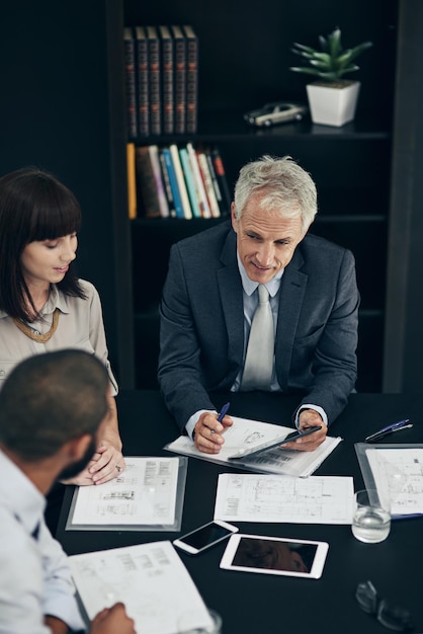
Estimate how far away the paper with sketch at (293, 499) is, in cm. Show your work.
Edge pixels: (216, 497), (354, 501)
True size ~ 30.6 cm
Size in pixels = sqrt((354 - 216)**2 + (501 - 497)**2) = 138 px
Focal length ~ 1450 px
Distance = focal length * true size / size in pixels = 1450 * 30.6 / 138 = 321.5 cm
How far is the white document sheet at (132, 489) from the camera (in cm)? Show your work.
Edge pixels: (74, 493), (176, 493)
True size ~ 22.6 cm
Size in pixels = 176 - 74 = 102 px
Distance = focal length * true size / size in pixels = 1450 * 22.6 / 102 = 321.3 cm
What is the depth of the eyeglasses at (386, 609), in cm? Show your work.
Edge pixels: (356, 587), (411, 631)
True size ~ 13.7 cm
Size in pixels = sqrt((411 - 356)**2 + (631 - 587)**2) = 70 px
Distance = focal length * true size / size in pixels = 1450 * 13.7 / 70 = 283.8 cm
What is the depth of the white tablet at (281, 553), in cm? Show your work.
Edge pixels: (223, 551), (325, 562)
True size ~ 21.2 cm
Size in pixels = sqrt((325 - 223)**2 + (562 - 551)**2) = 103 px
Distance = focal length * true size / size in pixels = 1450 * 21.2 / 103 = 298.4 cm
